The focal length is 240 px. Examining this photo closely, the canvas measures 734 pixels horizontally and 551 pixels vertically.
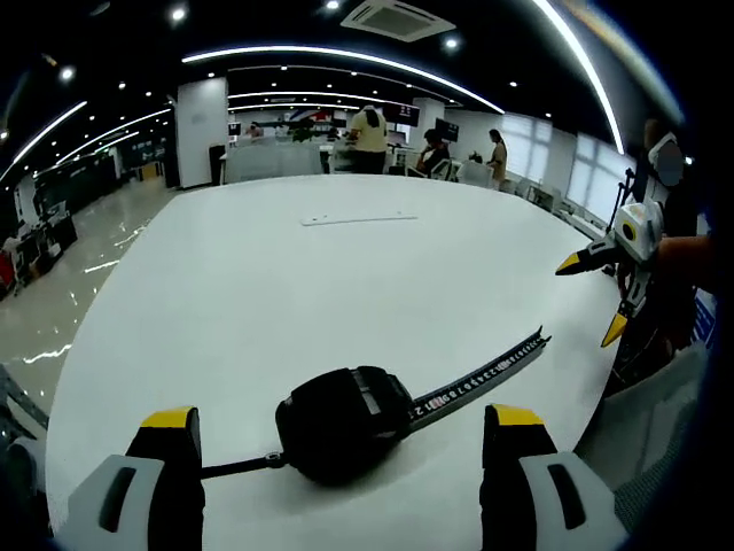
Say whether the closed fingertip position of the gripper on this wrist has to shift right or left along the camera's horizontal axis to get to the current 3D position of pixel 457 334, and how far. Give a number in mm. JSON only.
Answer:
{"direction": "right", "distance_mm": 120}

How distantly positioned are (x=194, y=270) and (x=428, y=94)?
7.717 m

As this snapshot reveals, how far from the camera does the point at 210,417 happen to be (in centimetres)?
16.7

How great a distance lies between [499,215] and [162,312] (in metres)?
1.031

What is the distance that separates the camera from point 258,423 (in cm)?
17.3

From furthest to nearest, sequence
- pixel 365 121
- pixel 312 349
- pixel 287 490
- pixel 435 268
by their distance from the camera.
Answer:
pixel 365 121 > pixel 435 268 > pixel 312 349 > pixel 287 490

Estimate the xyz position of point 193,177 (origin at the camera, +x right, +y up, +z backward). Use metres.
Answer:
(-3.691, 2.587, -4.190)

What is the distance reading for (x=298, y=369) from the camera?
22.4cm

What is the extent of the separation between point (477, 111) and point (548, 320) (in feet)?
25.220

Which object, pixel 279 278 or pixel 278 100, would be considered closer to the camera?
pixel 279 278

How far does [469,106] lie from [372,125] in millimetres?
4802

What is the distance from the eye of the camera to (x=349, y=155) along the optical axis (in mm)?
3014

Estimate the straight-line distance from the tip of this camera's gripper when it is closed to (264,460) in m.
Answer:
0.110

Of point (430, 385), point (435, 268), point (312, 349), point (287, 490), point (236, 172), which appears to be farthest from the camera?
point (236, 172)

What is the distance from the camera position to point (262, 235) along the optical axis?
455mm

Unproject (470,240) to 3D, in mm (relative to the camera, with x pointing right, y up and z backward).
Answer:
(273, 120, -522)

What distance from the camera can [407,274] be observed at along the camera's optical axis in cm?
37.3

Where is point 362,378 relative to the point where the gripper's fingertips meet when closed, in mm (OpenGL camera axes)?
(1, 11, -12)

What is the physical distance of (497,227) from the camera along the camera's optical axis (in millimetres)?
647

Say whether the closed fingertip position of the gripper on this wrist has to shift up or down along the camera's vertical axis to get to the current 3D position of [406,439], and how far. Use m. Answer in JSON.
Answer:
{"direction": "down", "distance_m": 0.065}

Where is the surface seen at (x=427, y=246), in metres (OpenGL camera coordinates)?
(0.144, 0.090, -0.469)

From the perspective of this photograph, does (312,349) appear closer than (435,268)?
Yes

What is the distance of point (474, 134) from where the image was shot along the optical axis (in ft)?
17.183

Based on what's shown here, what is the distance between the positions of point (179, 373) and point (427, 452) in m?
0.250

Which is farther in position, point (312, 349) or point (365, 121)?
point (365, 121)

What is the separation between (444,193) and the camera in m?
0.931

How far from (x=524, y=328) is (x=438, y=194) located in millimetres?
758
